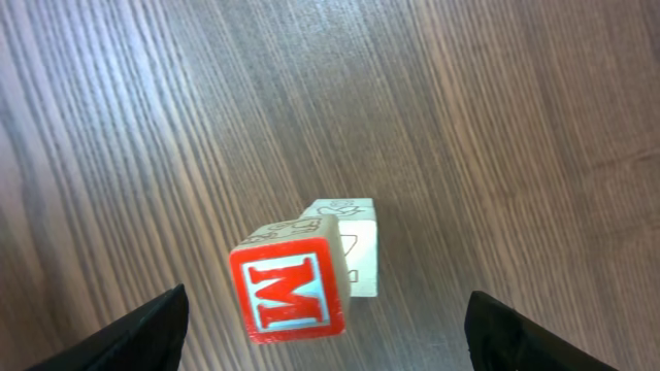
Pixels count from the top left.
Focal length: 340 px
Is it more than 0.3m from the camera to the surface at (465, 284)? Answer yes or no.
no

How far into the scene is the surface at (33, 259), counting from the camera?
Roughly 0.211m from the viewpoint.

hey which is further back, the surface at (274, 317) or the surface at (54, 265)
The surface at (54, 265), by depth.

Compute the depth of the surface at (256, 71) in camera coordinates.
About 0.180m from the camera.

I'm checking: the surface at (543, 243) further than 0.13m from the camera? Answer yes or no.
yes

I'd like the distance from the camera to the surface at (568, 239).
Close to 0.175m.

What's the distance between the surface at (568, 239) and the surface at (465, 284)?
Roughly 0.058m.

